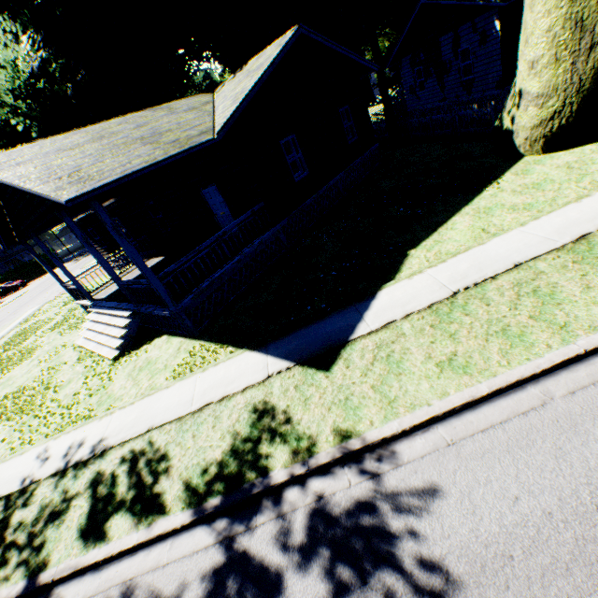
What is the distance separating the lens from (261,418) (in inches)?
204

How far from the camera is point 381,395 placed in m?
4.58

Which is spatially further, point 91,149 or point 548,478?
point 91,149

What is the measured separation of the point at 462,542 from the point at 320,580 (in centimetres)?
151

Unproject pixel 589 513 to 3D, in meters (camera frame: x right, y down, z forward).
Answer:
(2.70, 2.00, 2.78)

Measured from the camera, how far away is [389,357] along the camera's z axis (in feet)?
16.9

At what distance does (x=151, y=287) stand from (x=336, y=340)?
5.47 metres

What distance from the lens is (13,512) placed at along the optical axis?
226 inches

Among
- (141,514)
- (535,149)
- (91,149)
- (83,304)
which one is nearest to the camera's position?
(141,514)

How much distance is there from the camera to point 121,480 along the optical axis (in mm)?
5301

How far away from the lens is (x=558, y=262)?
5367 millimetres

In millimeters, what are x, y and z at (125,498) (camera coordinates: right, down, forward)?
(-2862, 3294, 4938)

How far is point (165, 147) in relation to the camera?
8211 mm

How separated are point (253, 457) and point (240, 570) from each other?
1.31 metres

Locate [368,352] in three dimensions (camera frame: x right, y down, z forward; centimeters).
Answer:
(126, 97, 542)

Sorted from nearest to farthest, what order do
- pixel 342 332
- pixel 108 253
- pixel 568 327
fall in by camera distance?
1. pixel 568 327
2. pixel 342 332
3. pixel 108 253

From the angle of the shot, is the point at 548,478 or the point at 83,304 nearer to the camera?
the point at 548,478

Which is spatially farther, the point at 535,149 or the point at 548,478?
the point at 535,149

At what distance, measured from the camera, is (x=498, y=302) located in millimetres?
5164

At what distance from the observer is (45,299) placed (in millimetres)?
26359

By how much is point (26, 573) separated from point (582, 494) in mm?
7432

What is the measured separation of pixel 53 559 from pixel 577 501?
6927 millimetres

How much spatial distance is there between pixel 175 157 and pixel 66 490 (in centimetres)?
770
